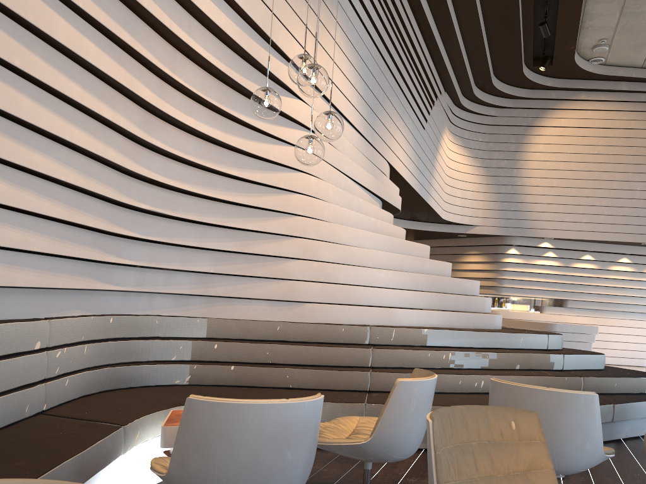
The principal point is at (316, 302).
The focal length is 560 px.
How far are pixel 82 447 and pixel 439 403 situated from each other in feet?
8.86

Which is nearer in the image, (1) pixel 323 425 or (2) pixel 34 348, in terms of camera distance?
(2) pixel 34 348

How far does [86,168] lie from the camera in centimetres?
295

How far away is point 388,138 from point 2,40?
530cm

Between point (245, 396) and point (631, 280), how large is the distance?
11544 millimetres

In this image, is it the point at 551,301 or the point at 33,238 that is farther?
the point at 551,301

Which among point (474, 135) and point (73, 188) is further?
point (474, 135)

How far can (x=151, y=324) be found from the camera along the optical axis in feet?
13.7

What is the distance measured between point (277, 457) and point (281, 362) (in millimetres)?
2529

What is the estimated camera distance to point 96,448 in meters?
2.66

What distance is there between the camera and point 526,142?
11.8 meters

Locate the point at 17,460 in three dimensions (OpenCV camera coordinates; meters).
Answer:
(-1.24, 0.66, 2.30)

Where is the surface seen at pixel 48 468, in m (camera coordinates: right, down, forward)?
(-1.09, 0.67, 2.25)

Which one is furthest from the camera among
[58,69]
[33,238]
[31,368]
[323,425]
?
[323,425]

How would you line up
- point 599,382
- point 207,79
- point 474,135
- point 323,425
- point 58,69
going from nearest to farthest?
point 58,69, point 323,425, point 207,79, point 599,382, point 474,135

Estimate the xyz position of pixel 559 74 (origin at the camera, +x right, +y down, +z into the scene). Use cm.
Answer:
(491, -461, 1122)

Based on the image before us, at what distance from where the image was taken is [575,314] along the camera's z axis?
12907 mm

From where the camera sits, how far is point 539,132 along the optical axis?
38.6ft

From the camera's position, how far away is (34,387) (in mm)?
3020

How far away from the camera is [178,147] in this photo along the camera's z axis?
11.8 feet

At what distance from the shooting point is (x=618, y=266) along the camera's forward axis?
12420 millimetres

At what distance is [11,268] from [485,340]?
13.9 ft

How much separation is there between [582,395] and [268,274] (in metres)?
2.57
